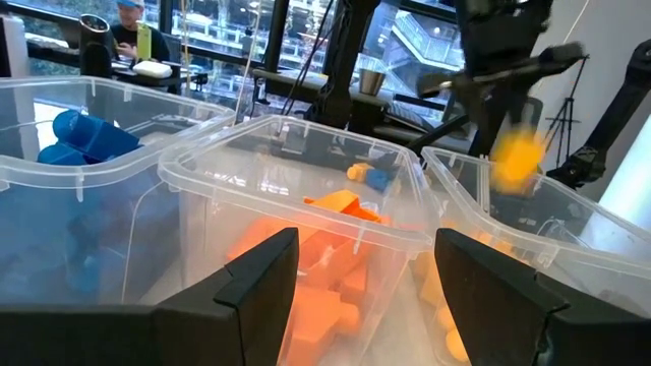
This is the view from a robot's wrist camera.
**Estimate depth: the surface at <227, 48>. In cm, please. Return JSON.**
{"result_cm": 334.3}

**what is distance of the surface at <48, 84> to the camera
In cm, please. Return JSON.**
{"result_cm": 33.0}

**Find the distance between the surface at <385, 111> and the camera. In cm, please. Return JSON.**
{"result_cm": 109.7}

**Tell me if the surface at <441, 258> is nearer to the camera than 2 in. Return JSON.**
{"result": false}

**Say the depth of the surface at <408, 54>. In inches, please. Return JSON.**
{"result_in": 138.3}

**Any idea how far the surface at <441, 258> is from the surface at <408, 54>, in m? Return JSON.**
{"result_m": 3.793}

